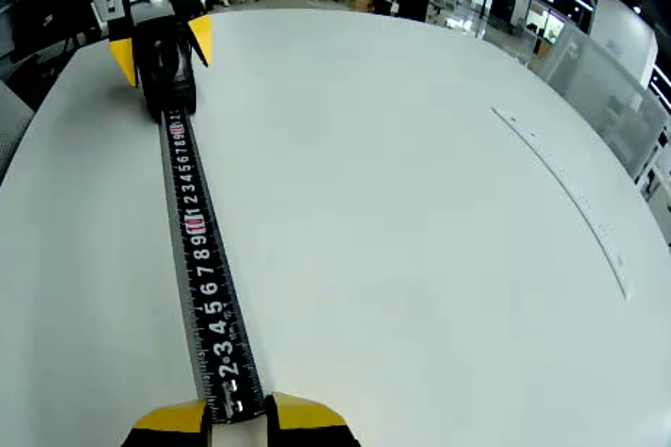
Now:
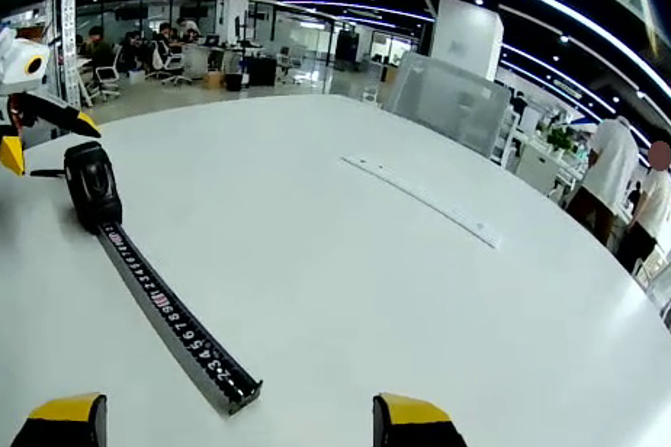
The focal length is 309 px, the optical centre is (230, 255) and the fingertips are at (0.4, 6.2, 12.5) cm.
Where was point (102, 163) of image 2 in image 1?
[175, 38]
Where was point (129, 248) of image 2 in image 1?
[189, 144]
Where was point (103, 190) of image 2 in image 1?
[172, 71]
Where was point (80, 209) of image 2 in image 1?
[147, 92]
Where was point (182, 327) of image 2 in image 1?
[205, 273]
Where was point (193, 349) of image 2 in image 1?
[206, 313]
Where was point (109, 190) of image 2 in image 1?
[180, 71]
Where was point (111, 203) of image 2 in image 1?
[181, 86]
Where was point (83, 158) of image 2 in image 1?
[153, 32]
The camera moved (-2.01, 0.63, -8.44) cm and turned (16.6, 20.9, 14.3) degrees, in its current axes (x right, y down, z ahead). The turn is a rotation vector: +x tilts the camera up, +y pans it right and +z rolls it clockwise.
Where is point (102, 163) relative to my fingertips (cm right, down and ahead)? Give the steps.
Same point in image 1: (175, 38)
Lens distortion: significant, but it mostly cancels in the depth
Without the rotation = (175, 38) rotated by (-16.6, -20.9, -14.3) degrees = (18, 162)
Parallax in x = 18 − 102 = -84 px
Pixels from centre = 18 − 230 = -212 px
Depth = (focal length × move right − pixels from centre × move ahead) ÷ parallax = (309 × (-2.01) − (-212) × (-8.44)) ÷ (-84) = (-621.09 − 1789.28) ÷ (-84) = -2410.37 ÷ (-84) = 28.7 cm
Right of the camera ≈ -13.1 cm
Down from the camera ≈ -9.4 cm
Offset = (right, down, depth) − fingertips = (-13.1, -9.4, 28.7) − (0.4, 6.2, 12.5) = (-13.5, -15.6, 16.2) cm
Between the fingers? no
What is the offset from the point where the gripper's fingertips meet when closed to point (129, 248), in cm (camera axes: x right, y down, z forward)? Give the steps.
Same point in image 1: (189, 144)
Lens distortion: small
Without the rotation = (189, 144) rotated by (-16.6, -20.9, -14.3) degrees = (51, 259)
Parallax in x = 51 − 129 = -78 px
Pixels from centre = 51 − 230 = -179 px
Depth = (focal length × move right − pixels from centre × move ahead) ÷ parallax = (309 × (-2.01) − (-179) × (-8.44)) ÷ (-78) = (-621.09 − 1510.76) ÷ (-78) = -2131.85 ÷ (-78) = 27.3 cm
Right of the camera ≈ -9.2 cm
Down from the camera ≈ -0.6 cm
Offset = (right, down, depth) − fingertips = (-9.2, -0.6, 27.3) − (0.4, 6.2, 12.5) = (-9.6, -6.8, 14.8) cm
Between the fingers? no
